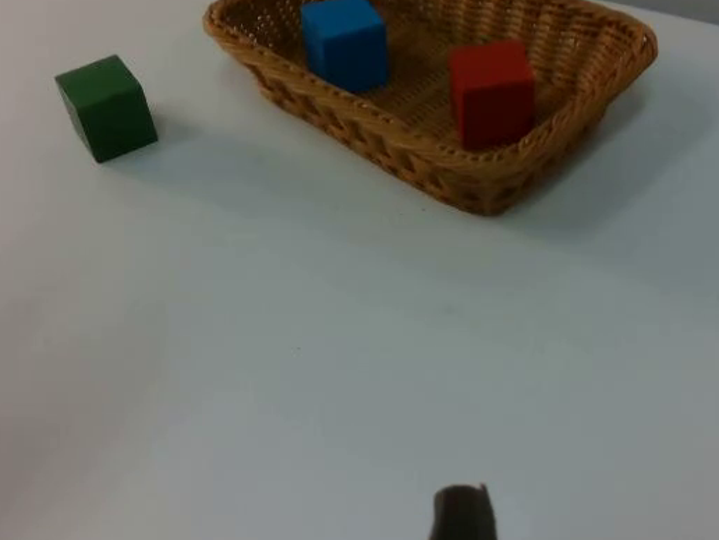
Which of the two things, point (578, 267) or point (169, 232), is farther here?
point (169, 232)

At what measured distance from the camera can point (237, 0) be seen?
657mm

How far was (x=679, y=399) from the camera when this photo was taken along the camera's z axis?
451mm

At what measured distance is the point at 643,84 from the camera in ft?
2.133

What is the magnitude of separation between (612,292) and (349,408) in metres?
0.175

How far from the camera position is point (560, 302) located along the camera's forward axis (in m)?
0.506

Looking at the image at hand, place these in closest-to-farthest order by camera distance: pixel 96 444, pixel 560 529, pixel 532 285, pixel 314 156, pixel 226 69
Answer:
pixel 560 529
pixel 96 444
pixel 532 285
pixel 314 156
pixel 226 69

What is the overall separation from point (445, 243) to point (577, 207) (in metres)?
0.093

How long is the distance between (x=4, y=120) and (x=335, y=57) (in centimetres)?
26.7

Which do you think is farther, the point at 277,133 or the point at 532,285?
the point at 277,133

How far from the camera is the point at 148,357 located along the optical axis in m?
0.505

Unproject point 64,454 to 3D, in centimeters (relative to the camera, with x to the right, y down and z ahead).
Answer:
(-15.9, 10.0, 46.3)

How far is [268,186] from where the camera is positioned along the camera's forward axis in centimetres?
60.5

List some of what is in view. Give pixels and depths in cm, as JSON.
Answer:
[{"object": "basket", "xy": [406, 145], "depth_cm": 52.6}]

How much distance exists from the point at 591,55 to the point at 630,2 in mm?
182

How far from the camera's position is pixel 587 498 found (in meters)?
0.415

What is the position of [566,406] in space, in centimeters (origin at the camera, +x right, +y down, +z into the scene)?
(11.2, 7.4, 45.4)

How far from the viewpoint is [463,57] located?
0.581 meters
